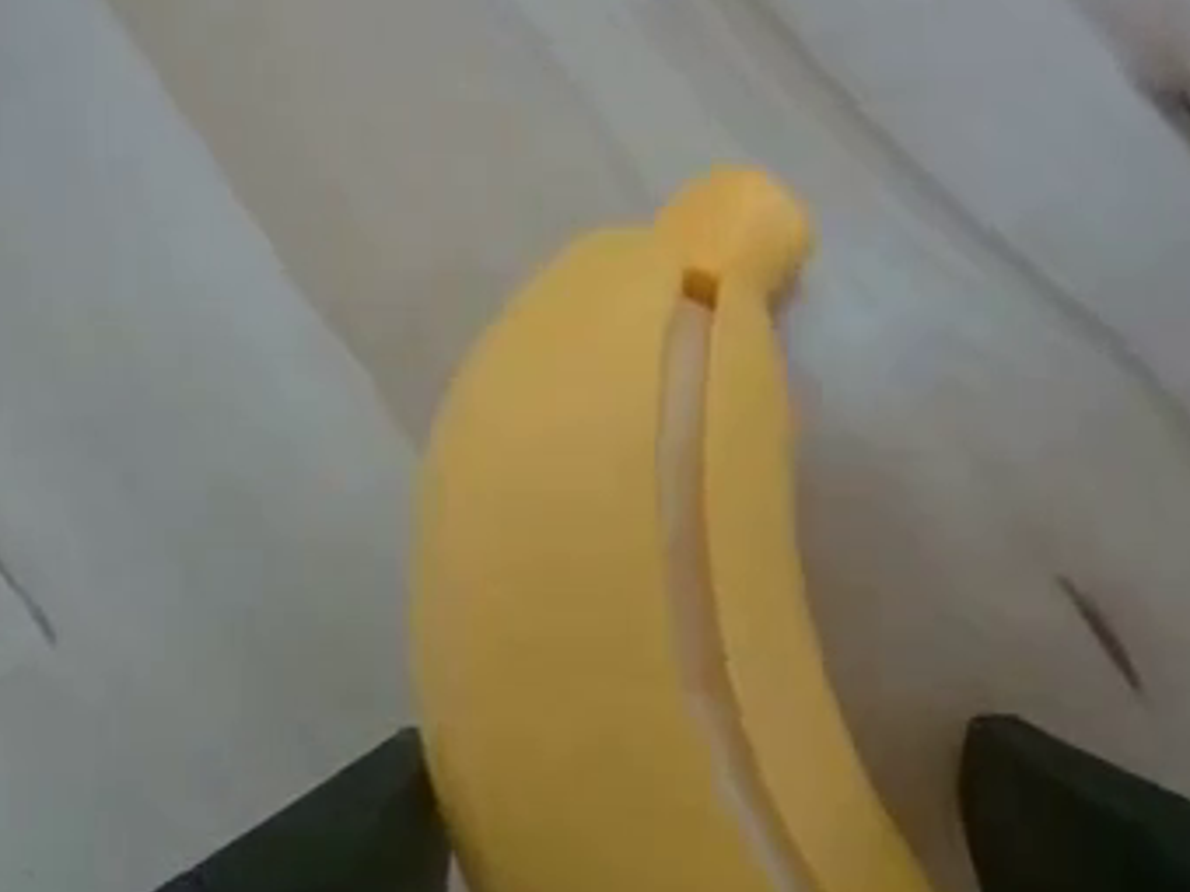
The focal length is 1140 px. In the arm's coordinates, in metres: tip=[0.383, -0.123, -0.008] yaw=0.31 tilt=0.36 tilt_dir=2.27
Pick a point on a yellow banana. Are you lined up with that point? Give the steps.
Yellow banana: at (635, 704)
Spot straight below the gripper: (712, 763)
Error right in the picture ≈ -0.005 m
Error up in the picture ≈ 0.009 m
Picture right, in the arm's axes = (cos(yaw), sin(yaw)) = (cos(0.31), sin(0.31)) = (0.952, 0.305)
Picture up, in the arm's axes = (-sin(yaw), cos(yaw)) = (-0.305, 0.952)
Move = error right × picture right + error up × picture up = -0.005 × (0.952, 0.305) + 0.009 × (-0.305, 0.952) = (-0.008, 0.007) m
New position = tip + move = (0.383, -0.123) + (-0.008, 0.007) = (0.375, -0.116) m
Length of the move = √((-0.008)² + 0.007²) = 0.011 m
Lined up (within 0.02 m)? 0.011 < 0.02, so yes
